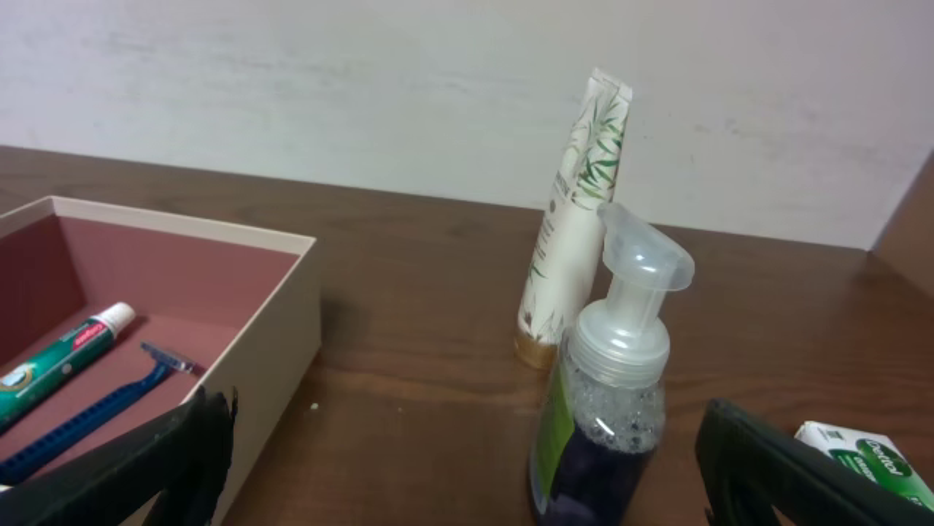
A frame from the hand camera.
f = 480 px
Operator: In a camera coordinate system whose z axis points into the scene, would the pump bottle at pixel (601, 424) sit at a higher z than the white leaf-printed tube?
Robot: No
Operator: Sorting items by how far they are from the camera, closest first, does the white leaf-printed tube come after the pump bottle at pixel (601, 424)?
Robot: Yes
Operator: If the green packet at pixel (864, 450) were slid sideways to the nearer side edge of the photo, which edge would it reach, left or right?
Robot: Right
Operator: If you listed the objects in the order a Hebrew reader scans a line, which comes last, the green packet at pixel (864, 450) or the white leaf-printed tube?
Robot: The white leaf-printed tube
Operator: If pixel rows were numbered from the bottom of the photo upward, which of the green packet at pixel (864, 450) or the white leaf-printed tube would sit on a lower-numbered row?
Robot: The green packet
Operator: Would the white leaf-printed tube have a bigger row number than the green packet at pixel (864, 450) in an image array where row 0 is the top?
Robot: No
